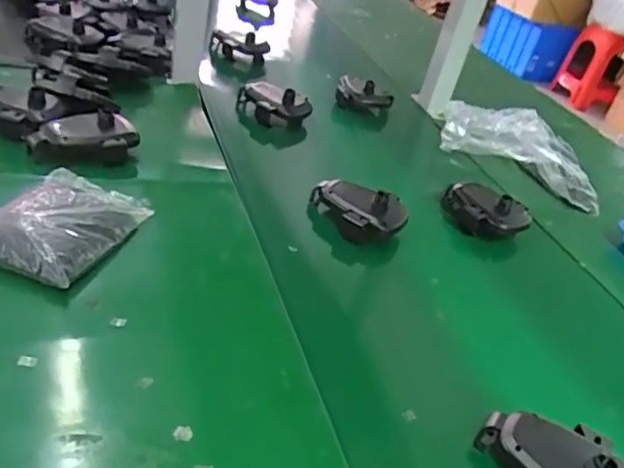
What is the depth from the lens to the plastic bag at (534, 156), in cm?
94.2
